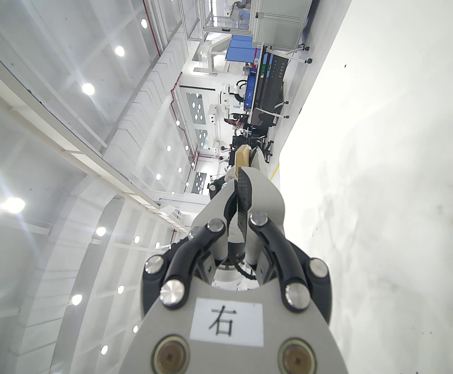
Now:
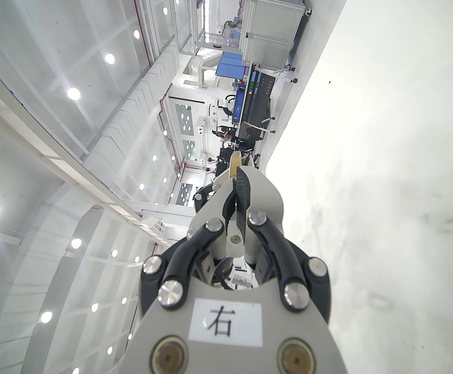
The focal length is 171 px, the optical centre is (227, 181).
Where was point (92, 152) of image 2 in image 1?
[110, 145]
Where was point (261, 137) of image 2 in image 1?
[274, 123]
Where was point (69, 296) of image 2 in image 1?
[96, 279]
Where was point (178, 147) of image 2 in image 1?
[191, 136]
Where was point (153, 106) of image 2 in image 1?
[164, 96]
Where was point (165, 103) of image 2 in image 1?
[176, 93]
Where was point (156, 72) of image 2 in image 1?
[166, 61]
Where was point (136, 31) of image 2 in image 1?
[143, 20]
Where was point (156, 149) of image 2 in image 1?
[170, 140]
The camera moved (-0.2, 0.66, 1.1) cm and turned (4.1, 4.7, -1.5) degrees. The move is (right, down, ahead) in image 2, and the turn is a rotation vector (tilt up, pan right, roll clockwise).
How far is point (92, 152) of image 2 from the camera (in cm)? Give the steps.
Same point in image 1: (110, 145)
Lens distortion: too large to triangulate
Estimated depth ≈ 286.0 cm
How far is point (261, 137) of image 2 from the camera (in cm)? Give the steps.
Same point in image 1: (274, 123)
Lens distortion: small
Corrected for the turn = (274, 123) rotated by (-4.1, -4.7, 1.5) degrees = (260, 138)
Disparity in x = 260 − 261 = -1 px, too small to triangulate
Estimated depth ≈ 440.4 cm
